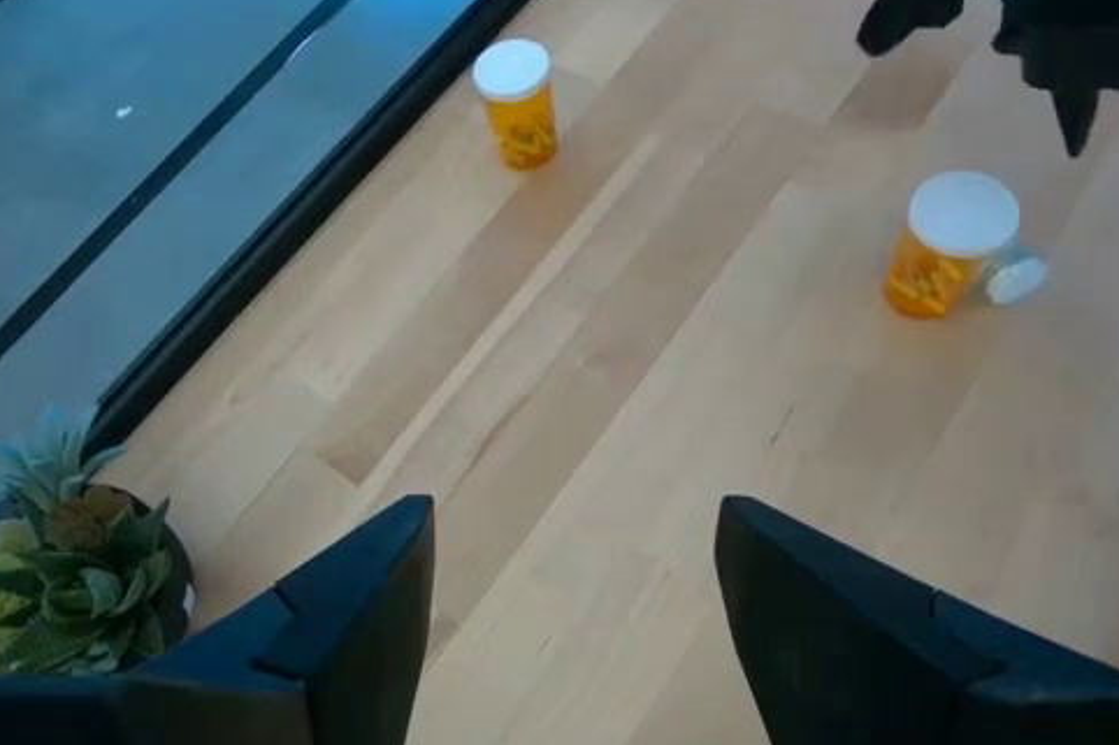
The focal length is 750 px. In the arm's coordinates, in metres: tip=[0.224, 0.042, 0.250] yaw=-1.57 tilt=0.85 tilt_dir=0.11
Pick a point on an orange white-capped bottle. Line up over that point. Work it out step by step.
Orange white-capped bottle: at (511, 68)
Spot straight below the gripper: (607, 729)
Gap right in the picture ≈ -0.030 m
Gap up in the picture ≈ 0.351 m
Picture right, in the arm's axes = (cos(yaw), sin(yaw)) = (cos(-1.57), sin(-1.57)) = (0.001, -1.000)
Picture up, in the arm's axes = (-sin(yaw), cos(yaw)) = (1.000, 0.001)
Move = gap right × picture right + gap up × picture up = -0.030 × (0.001, -1.000) + 0.351 × (1.000, 0.001) = (0.351, 0.030) m
New position = tip + move = (0.224, 0.042) + (0.351, 0.030) = (0.575, 0.072) m
Distance to move = √(0.351² + 0.030²) = 0.352 m
Lined up before the move (within 0.02 m)? 0.352 ≥ 0.02, so no
